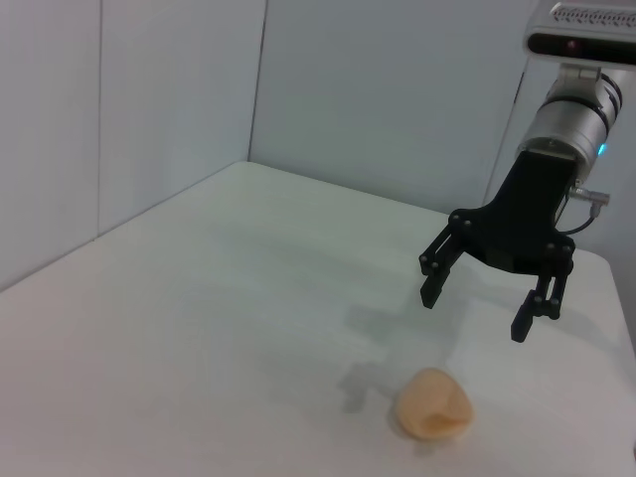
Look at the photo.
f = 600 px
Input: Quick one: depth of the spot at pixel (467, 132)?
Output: approx. 35.3 in
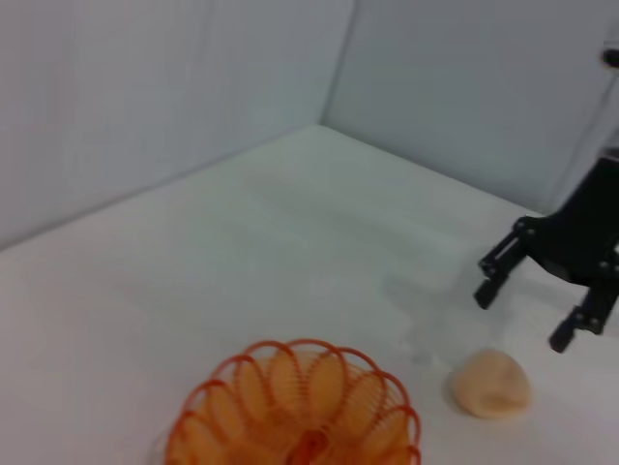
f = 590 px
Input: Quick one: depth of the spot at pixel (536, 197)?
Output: approx. 35.7 in
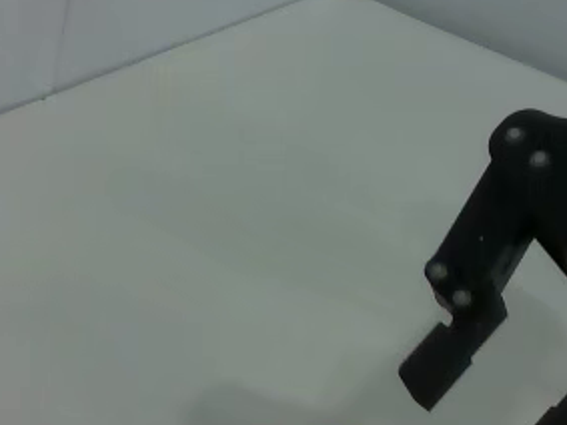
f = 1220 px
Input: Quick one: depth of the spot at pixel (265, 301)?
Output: approx. 21.6 in
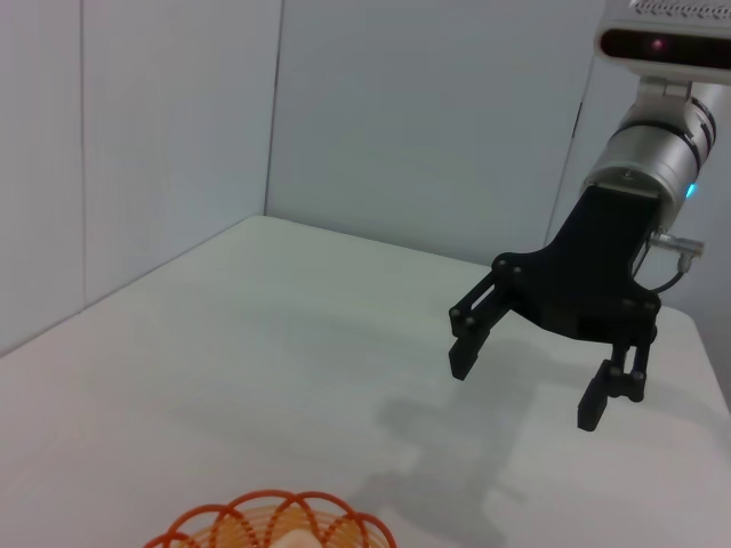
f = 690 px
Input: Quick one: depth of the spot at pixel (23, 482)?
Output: approx. 17.1 in
